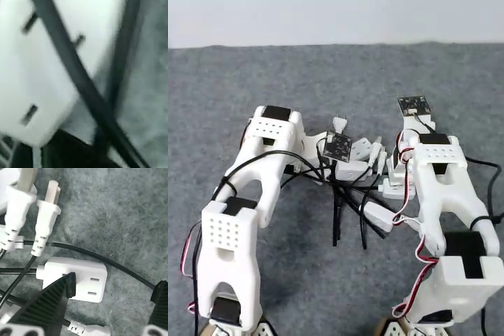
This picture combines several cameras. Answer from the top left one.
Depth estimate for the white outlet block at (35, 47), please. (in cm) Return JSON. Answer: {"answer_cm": 8.8}
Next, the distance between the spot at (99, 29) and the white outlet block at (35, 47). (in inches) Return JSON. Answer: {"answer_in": 0.6}
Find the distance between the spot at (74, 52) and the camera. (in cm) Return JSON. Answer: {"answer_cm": 8.8}
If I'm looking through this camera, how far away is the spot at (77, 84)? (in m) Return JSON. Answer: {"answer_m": 0.091}
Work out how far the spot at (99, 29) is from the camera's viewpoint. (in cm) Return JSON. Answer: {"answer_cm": 8.8}
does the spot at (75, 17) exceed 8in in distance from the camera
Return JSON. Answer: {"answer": false}
